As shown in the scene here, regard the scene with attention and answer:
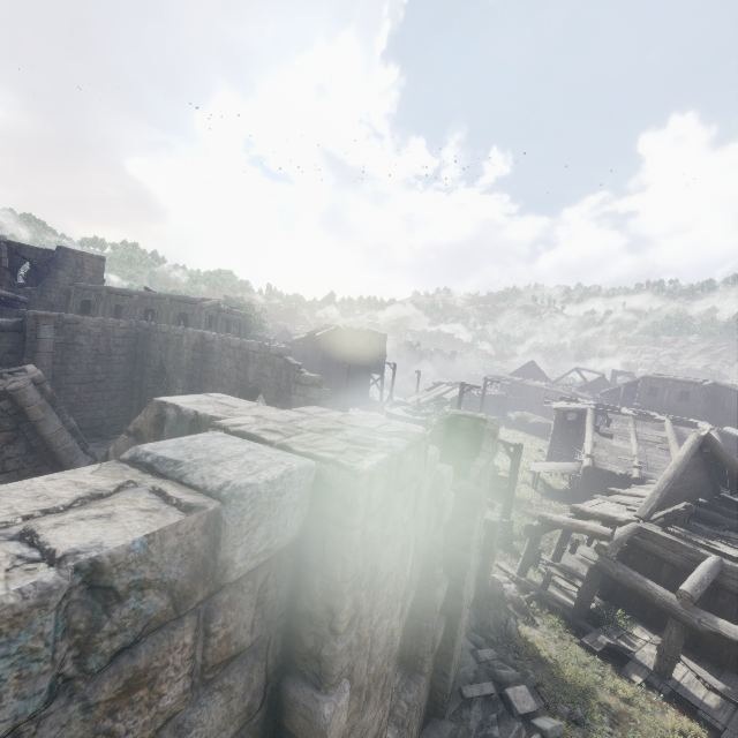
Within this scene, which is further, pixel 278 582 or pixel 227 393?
pixel 227 393

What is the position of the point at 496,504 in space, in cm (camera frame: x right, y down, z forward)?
(429, 457, 1244)

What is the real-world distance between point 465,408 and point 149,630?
51417 mm

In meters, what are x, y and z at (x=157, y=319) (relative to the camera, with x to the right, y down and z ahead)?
(-14.27, -3.31, 24.89)

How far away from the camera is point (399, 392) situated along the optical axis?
6844cm

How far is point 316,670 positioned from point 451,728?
24.8ft

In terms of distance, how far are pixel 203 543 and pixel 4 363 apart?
20236 millimetres

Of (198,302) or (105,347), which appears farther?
(198,302)

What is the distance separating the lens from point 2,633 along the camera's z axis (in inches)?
39.4

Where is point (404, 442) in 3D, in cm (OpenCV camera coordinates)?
(27, 55, 279)

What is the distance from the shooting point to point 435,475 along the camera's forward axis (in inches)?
195

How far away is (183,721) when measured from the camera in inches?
64.1

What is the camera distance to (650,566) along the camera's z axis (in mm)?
12641

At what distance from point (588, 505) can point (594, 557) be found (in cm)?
292

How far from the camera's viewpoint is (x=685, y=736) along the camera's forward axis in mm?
8664

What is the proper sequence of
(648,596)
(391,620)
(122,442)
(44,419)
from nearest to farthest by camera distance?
1. (391,620)
2. (122,442)
3. (648,596)
4. (44,419)

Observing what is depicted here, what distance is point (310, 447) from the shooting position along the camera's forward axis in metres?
2.36

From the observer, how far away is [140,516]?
4.71ft

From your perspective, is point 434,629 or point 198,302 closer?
point 434,629

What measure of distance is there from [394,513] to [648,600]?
12.7 meters

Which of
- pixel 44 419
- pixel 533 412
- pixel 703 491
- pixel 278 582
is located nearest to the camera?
pixel 278 582

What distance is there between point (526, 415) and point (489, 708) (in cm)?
4056

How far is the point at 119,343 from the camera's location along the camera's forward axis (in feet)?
63.6
